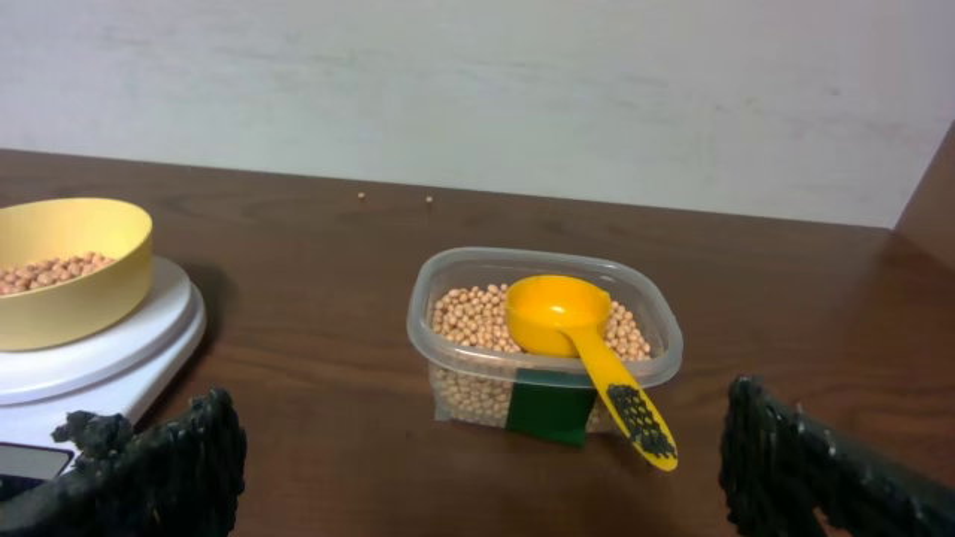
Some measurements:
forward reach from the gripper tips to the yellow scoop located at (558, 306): 0.20 m
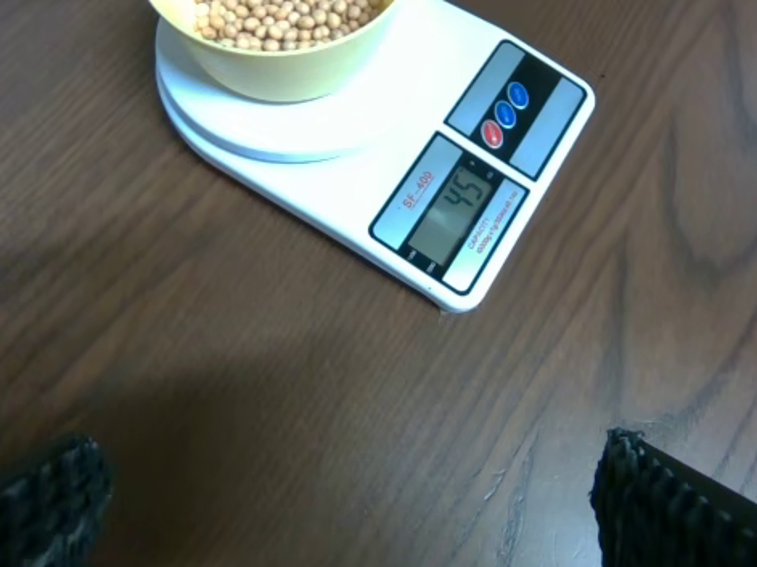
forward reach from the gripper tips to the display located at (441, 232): 0.16 m
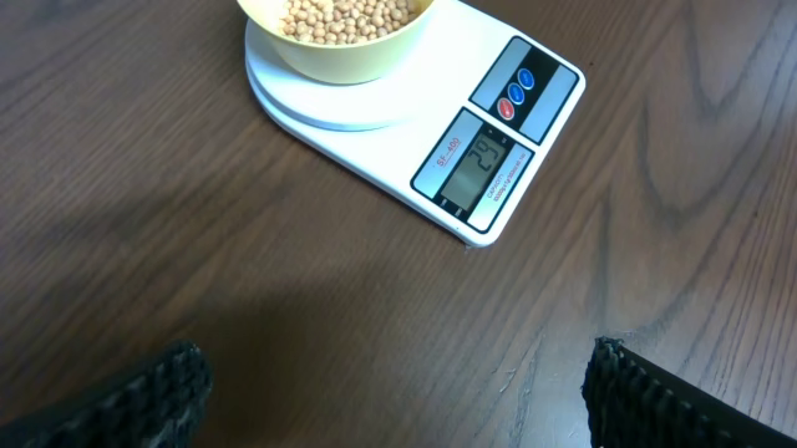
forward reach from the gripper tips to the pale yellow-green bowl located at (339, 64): 0.16 m
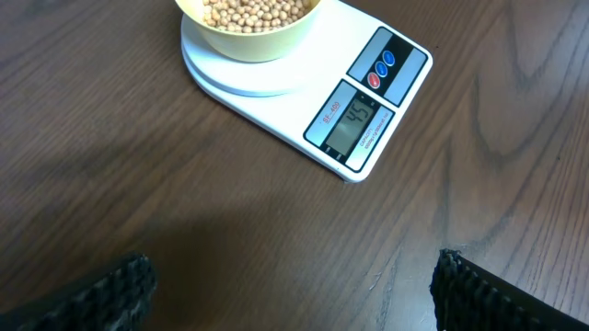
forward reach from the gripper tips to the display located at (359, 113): 0.18 m
